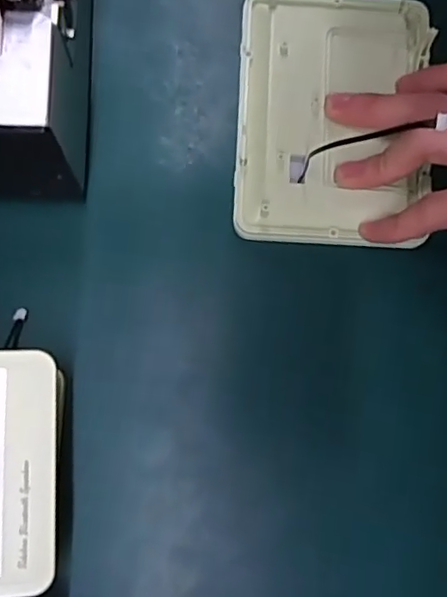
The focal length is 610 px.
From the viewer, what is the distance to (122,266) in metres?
0.308

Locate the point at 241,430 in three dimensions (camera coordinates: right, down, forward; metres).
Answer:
(0.009, 0.064, 0.295)

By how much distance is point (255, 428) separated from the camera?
29.6cm

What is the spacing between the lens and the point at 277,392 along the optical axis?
30.1cm

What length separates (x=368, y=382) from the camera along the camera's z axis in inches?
11.81

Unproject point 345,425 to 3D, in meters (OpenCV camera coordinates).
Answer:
(0.060, 0.062, 0.295)

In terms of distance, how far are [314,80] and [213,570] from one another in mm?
243

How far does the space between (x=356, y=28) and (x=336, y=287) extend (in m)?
0.136

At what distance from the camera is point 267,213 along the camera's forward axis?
0.301m

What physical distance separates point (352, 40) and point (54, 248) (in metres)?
0.188

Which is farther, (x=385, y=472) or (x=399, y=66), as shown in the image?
(x=399, y=66)

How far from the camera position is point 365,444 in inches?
11.47

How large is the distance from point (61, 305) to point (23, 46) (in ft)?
0.395

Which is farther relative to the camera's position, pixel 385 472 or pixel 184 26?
pixel 184 26

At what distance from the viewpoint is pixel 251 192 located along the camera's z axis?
0.302 meters

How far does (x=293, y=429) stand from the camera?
295 millimetres

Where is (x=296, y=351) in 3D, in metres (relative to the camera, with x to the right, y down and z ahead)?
(0.037, 0.027, 0.306)

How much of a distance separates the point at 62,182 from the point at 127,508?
0.533 ft

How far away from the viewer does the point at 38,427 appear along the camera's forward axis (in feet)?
0.845

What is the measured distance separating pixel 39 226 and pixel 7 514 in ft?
0.452
